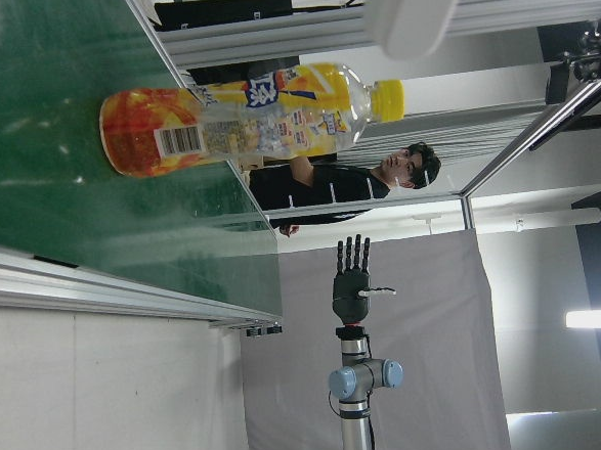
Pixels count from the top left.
### Say the depth of point (x=45, y=51). Roughly is fine.
~0.27 m

### Which one is more in the foreground, point (x=63, y=230) or point (x=247, y=376)?
point (x=63, y=230)

### Farther one, point (x=37, y=106) or point (x=412, y=305)?
point (x=412, y=305)

### Where along the depth axis is point (x=40, y=24), counting from the camera? Roughly is fine.
~0.27 m

### In three-dimensional space, how far apart are point (x=247, y=376) and point (x=45, y=51)? Roughly is fine.
~1.64 m

### Tell me the distance between point (x=37, y=106) and point (x=40, y=24). Roughly is fine.
~0.05 m

